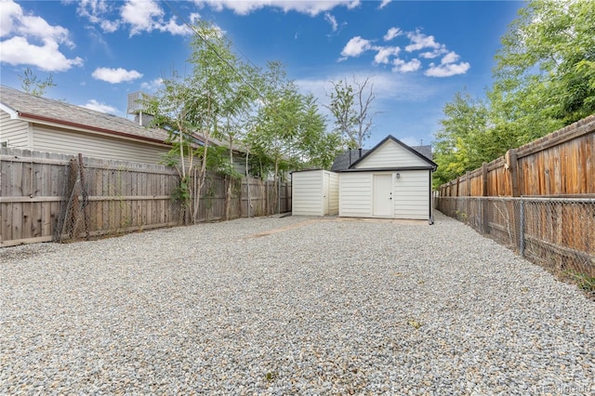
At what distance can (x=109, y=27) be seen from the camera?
10000 mm

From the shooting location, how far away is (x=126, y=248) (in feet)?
17.2

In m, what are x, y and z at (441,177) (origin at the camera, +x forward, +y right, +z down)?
(20.17, 10.36, -1.51)

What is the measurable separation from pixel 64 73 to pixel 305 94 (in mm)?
11832

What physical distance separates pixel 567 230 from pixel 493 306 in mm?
1667

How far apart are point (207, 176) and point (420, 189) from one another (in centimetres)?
770

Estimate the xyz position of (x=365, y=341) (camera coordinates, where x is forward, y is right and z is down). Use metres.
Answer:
(1.94, 0.47, 0.99)

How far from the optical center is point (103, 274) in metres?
3.62

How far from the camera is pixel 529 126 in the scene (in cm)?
1258

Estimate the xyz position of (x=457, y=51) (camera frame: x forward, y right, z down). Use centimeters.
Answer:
(1511, 866, -791)

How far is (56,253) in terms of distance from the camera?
4.76 meters

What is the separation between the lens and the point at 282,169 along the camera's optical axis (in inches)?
606

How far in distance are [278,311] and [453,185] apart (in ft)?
42.5

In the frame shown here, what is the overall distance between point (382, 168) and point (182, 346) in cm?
990

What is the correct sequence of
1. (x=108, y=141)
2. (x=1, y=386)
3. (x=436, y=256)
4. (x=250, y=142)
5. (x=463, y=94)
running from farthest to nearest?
1. (x=463, y=94)
2. (x=250, y=142)
3. (x=108, y=141)
4. (x=436, y=256)
5. (x=1, y=386)

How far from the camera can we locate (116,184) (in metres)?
6.75

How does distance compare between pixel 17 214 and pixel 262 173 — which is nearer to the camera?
pixel 17 214

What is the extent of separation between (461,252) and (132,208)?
7412 mm

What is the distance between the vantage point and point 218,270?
3.78 m

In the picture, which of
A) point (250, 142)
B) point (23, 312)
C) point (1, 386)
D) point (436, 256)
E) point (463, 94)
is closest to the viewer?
point (1, 386)

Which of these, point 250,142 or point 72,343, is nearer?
point 72,343

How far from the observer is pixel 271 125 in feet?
39.9

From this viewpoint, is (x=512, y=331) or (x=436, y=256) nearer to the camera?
(x=512, y=331)
